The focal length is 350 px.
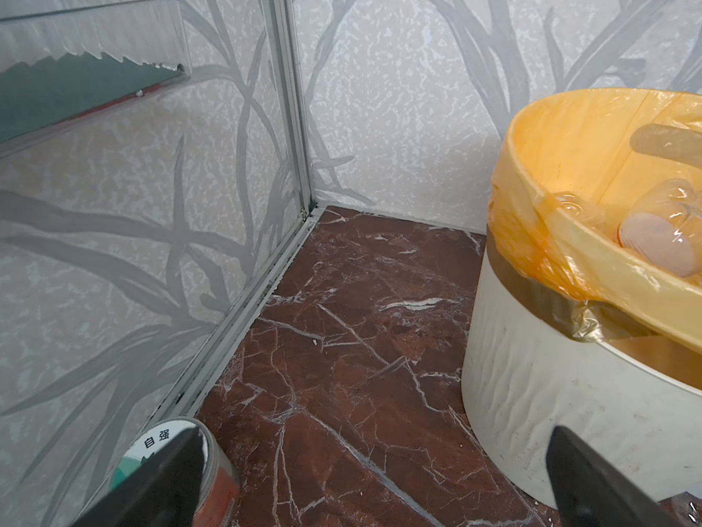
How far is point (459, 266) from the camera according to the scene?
0.57m

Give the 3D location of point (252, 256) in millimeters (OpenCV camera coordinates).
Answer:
(-171, -13, 627)

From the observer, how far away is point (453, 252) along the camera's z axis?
0.59 m

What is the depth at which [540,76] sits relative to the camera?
0.47m

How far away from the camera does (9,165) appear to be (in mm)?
289

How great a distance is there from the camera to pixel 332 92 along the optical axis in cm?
58.7

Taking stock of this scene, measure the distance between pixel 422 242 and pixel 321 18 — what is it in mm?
369

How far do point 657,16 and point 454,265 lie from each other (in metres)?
0.39

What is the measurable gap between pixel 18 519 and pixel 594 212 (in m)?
0.63

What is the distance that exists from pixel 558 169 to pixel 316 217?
1.479 ft

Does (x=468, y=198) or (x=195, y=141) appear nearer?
(x=195, y=141)

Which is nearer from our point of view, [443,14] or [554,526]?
[554,526]

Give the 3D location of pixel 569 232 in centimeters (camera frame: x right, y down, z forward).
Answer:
(11.2, -1.5, 16.8)

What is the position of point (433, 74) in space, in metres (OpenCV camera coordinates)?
(0.128, -0.272, 0.514)

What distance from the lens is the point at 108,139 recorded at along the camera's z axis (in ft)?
1.16

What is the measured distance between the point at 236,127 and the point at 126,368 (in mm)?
331

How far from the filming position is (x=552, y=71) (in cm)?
45.7

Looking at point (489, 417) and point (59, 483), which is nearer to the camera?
point (489, 417)

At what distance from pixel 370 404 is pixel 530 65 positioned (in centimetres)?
47.9

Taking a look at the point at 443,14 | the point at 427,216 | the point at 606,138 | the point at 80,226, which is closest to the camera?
the point at 606,138

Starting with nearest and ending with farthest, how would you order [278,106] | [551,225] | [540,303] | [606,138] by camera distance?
[551,225]
[540,303]
[606,138]
[278,106]

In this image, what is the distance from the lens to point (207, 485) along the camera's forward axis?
0.979 ft

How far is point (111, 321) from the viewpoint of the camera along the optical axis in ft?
1.32
